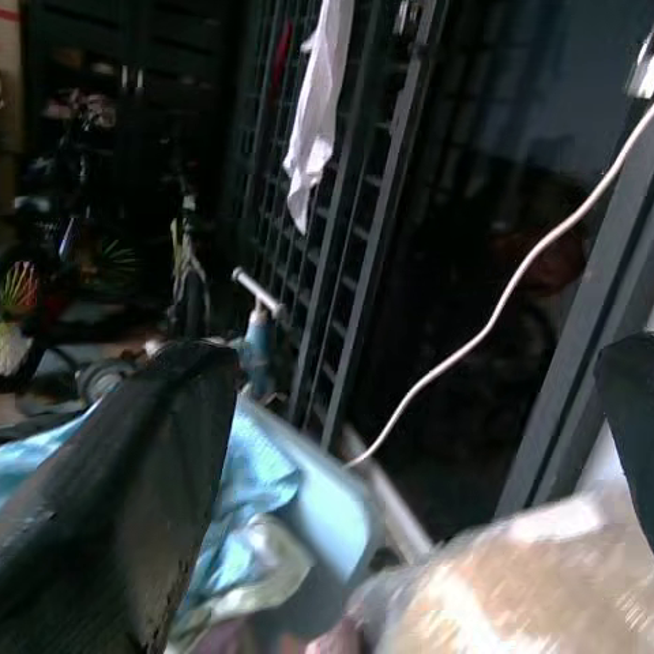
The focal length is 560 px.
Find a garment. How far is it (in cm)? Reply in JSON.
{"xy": [311, 142], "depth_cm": 129.5}
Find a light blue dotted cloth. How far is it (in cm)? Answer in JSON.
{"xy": [259, 483], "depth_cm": 54.7}
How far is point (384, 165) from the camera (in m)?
1.250
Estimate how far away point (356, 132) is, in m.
1.278
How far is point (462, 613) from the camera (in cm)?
17.6
